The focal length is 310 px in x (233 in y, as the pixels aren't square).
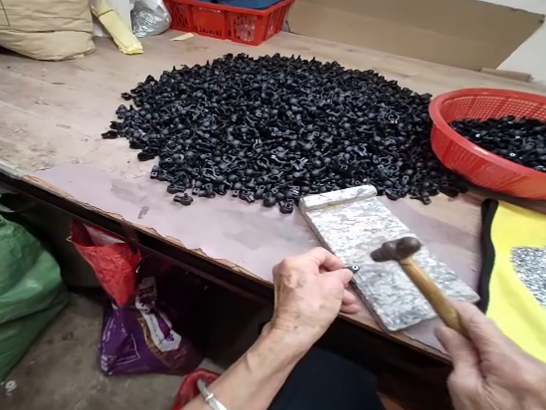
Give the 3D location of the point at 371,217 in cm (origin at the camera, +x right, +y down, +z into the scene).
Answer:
(12.2, 2.1, 42.0)

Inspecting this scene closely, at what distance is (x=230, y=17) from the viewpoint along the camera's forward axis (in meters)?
0.781

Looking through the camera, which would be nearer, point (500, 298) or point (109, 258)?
point (500, 298)

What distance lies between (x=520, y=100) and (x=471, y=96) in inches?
3.40

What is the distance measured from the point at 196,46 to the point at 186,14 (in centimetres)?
14.4

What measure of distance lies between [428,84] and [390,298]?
727 mm

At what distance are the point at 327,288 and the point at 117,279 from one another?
39.6 centimetres

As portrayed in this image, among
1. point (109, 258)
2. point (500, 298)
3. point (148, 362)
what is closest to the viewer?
point (500, 298)

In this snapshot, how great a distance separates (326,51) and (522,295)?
2.743 feet

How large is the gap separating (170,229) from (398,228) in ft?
0.921

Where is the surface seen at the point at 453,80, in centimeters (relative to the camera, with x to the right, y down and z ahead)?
(45.4, -42.1, 84.3)

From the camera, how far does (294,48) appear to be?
0.831m

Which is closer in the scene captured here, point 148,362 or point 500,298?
point 500,298

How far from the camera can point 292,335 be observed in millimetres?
253

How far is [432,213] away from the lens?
18.31 inches

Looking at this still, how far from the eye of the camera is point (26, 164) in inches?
16.50

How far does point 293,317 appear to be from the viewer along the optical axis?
26.2 centimetres

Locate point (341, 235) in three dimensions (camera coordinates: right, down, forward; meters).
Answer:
(0.079, 0.048, 0.390)

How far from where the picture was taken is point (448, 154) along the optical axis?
48.5 centimetres

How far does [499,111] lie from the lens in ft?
1.941

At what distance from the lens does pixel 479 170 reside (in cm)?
45.6

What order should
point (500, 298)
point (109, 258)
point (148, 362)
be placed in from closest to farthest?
point (500, 298)
point (109, 258)
point (148, 362)
